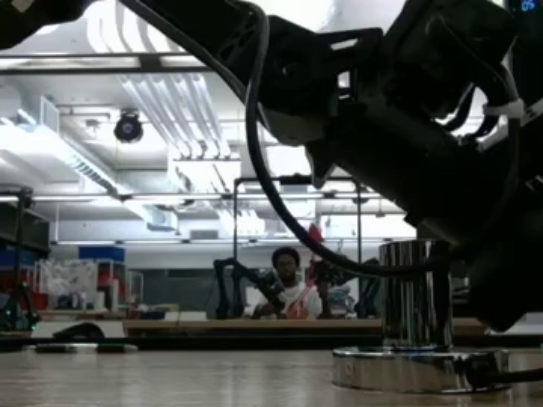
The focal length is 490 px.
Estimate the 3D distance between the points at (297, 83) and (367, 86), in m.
0.061
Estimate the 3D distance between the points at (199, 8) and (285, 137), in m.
0.102
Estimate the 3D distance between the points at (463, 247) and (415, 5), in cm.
16.4
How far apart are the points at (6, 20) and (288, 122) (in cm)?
24.5
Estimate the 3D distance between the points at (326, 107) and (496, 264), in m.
0.154
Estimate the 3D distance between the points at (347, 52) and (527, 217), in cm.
14.3
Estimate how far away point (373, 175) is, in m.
0.313
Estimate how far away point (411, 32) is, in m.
0.313
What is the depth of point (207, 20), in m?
0.329
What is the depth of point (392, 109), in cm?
30.1
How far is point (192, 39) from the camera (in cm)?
33.2
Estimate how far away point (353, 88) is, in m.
0.346
